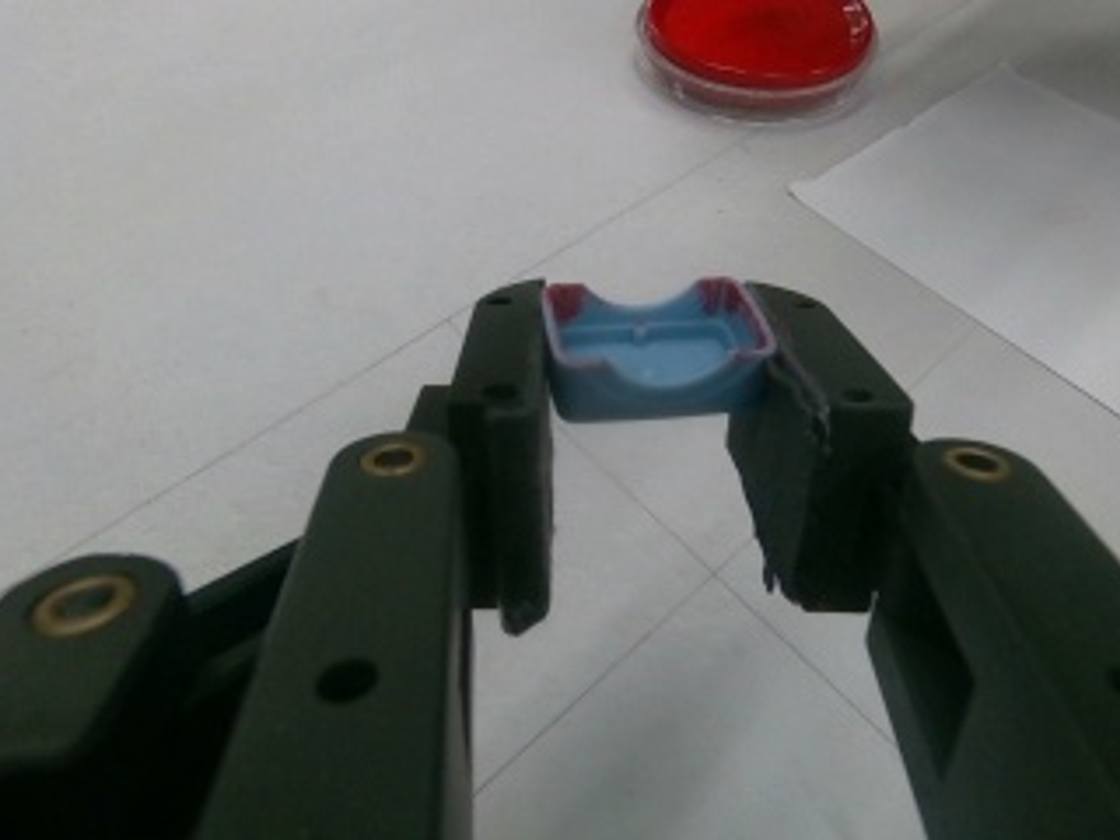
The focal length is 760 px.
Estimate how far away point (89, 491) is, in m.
0.164
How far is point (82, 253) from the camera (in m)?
0.205
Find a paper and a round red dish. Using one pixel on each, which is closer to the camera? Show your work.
Paper: at (1118, 257), depth ~ 20.9 cm
Round red dish: at (754, 43), depth ~ 24.6 cm
Compare the depths: 20.9 < 24.6
Closer to the camera: paper
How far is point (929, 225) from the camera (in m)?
0.216
